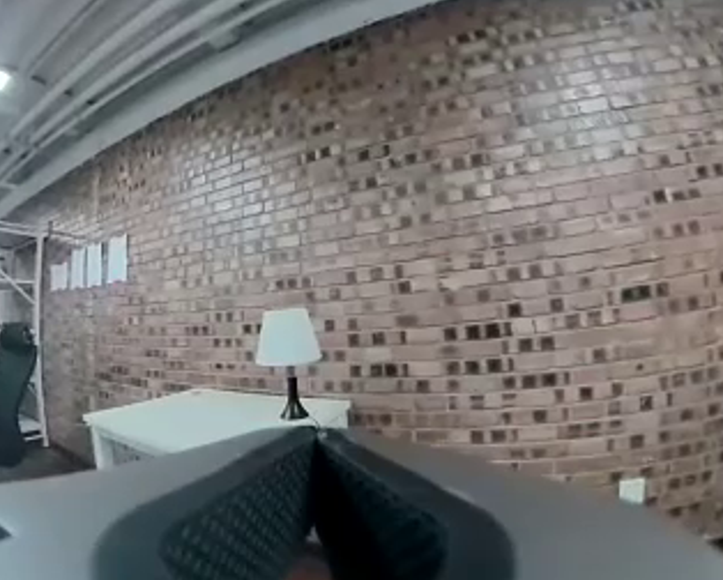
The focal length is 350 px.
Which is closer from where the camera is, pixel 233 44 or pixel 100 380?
pixel 233 44

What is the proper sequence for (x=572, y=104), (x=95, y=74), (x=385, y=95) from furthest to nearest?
(x=95, y=74)
(x=385, y=95)
(x=572, y=104)

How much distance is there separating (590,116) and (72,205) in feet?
10.296

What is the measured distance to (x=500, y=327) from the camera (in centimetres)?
112.0

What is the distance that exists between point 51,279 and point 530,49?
3.342 metres

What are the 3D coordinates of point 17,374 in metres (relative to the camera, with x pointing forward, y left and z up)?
(1.309, 1.787, -0.512)

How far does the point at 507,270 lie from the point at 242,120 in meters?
1.347

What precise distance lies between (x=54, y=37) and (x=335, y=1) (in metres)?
1.810

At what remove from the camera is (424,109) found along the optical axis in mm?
1201

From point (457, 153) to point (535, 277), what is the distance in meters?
0.505

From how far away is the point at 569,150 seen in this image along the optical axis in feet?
3.397

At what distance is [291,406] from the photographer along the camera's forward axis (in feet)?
3.589

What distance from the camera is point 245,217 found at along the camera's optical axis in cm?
145.9

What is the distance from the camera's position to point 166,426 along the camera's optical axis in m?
0.976

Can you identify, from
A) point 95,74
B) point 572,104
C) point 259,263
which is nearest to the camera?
point 572,104

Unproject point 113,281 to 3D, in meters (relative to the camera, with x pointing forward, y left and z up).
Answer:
(1.771, 1.480, 0.016)

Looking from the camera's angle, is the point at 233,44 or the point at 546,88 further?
the point at 233,44

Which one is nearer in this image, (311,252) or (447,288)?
(447,288)

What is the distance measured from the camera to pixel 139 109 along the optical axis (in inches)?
69.50

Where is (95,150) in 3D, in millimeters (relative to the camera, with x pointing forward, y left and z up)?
(1934, 1917, 977)

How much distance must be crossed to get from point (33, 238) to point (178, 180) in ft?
6.158

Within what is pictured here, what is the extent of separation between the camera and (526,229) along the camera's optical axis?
1.093 meters

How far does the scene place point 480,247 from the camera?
1.142 m
